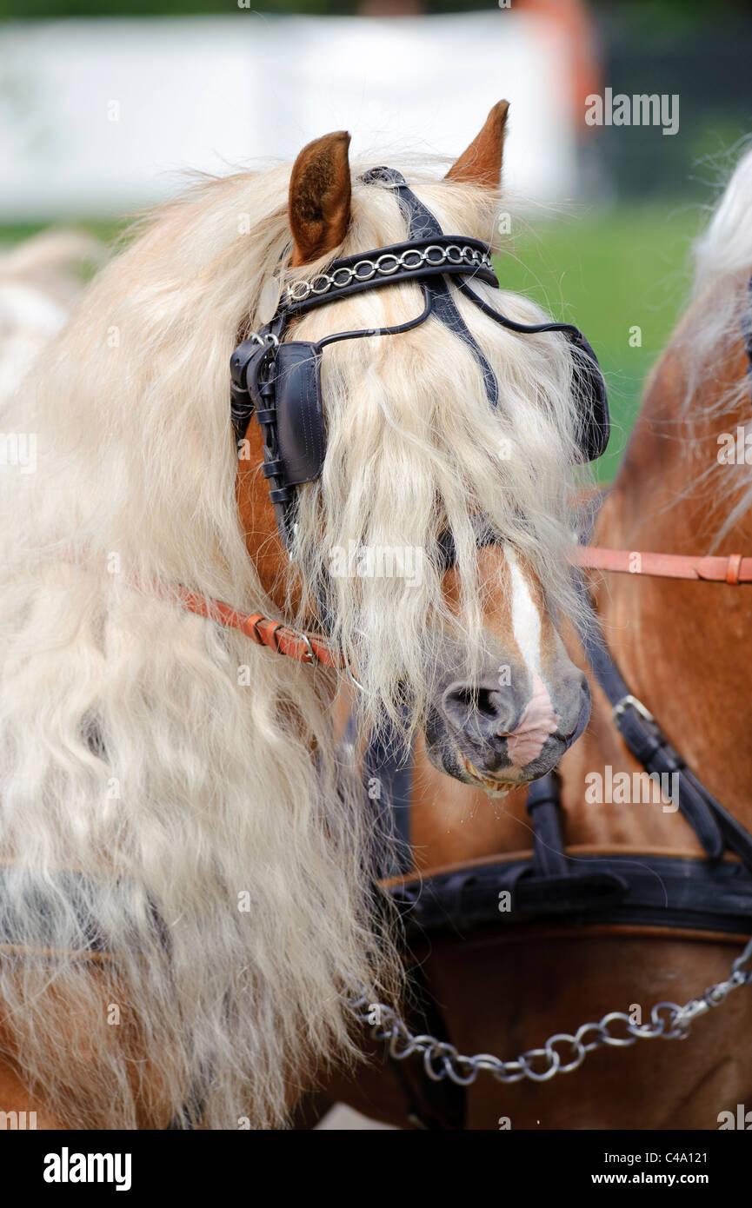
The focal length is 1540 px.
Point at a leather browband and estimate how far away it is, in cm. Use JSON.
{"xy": [393, 268], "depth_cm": 174.7}
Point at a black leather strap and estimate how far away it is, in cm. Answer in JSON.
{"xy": [435, 284], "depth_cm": 176.5}
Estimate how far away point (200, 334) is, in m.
1.82
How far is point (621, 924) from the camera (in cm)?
221.9
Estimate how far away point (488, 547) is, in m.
1.74
